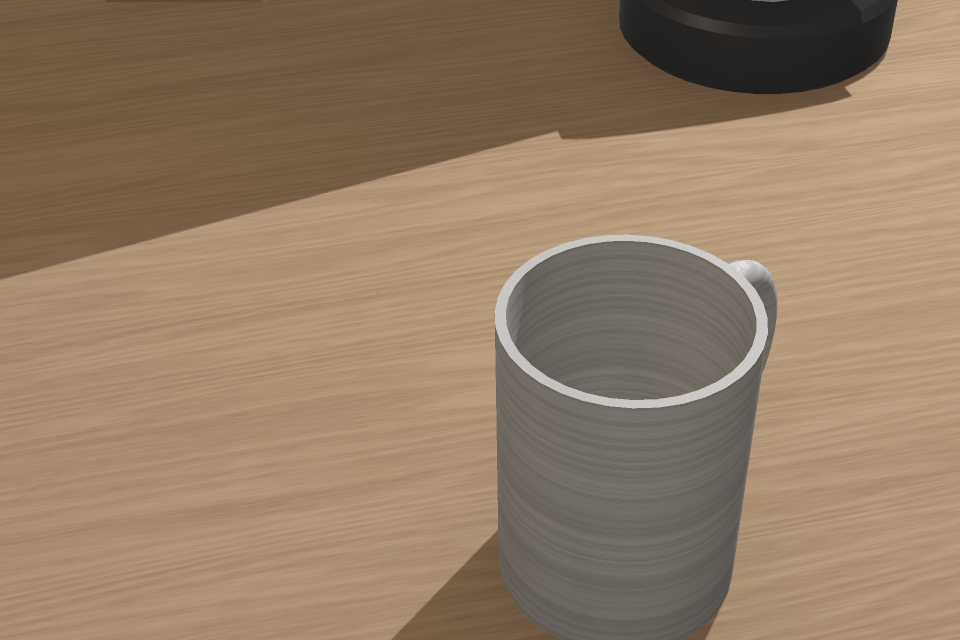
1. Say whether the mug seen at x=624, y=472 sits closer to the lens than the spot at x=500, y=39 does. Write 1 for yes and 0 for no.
1
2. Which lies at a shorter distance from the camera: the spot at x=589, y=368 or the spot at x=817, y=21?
That would be the spot at x=589, y=368.
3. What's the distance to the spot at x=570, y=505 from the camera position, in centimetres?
That's 37.5 cm.
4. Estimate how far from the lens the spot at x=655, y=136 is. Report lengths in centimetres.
The camera is 62.4 cm from the spot at x=655, y=136.
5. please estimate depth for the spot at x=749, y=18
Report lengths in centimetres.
The spot at x=749, y=18 sits about 63.4 cm away.
